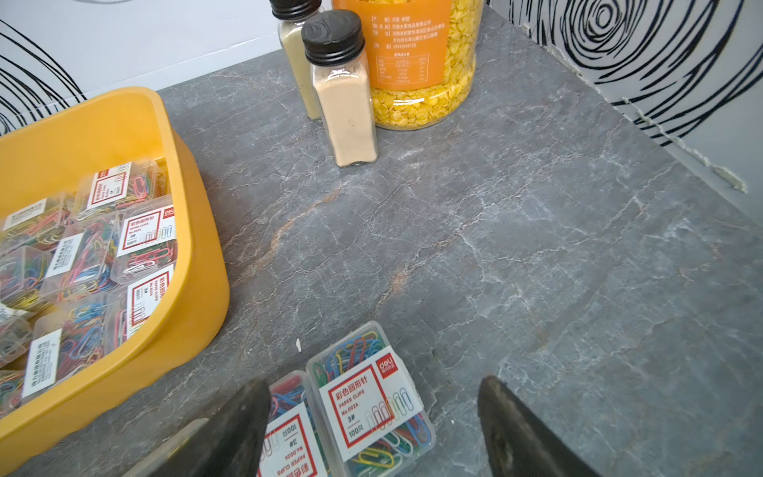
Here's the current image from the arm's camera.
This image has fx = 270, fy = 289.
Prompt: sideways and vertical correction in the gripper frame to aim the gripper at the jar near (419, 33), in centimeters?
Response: The alignment correction needed for the jar near (419, 33) in the gripper's own frame is 3.2 cm right and 12.5 cm up.

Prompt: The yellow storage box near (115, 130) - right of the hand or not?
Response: Nope.

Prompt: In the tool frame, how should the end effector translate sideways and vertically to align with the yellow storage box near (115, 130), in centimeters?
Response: It's 24.7 cm left and 6.0 cm up in the gripper's frame.

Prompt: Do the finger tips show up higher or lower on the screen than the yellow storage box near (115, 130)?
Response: The finger tips are lower in the photo.

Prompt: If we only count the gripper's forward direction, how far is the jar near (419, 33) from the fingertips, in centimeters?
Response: 17.7 cm.

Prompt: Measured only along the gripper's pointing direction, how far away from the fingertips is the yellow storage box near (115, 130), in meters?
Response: Roughly 0.204 m ahead of the tips.

